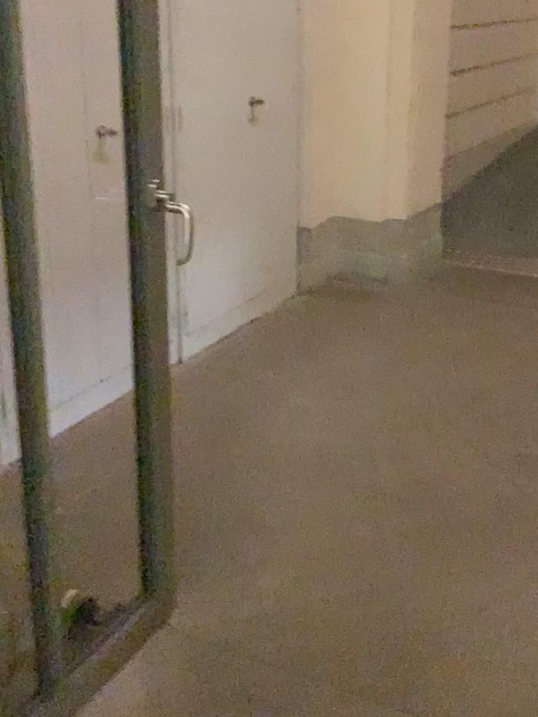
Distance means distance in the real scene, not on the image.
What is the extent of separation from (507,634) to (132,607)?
0.89 meters

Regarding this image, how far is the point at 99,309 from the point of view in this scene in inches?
80.1

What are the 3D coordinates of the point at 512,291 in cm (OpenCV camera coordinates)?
(121, -33, 480)

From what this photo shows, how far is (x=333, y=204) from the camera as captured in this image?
191 inches

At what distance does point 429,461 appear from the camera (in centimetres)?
317

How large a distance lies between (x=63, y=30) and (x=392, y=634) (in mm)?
1540

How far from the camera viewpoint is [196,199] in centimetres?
381

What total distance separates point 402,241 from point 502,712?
3.07 m

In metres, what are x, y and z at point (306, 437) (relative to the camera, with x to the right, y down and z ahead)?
(0.13, 0.27, 3.33)

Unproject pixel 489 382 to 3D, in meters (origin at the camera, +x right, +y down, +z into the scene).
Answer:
(0.85, 0.10, 3.77)

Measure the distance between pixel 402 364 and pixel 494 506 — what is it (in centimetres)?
111

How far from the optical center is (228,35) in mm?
3822

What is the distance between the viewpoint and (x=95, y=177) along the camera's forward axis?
6.35 feet

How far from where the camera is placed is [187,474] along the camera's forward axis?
10.1 ft

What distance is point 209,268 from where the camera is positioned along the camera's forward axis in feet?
13.2

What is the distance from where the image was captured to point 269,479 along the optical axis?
10.1ft

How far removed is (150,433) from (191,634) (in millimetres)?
493
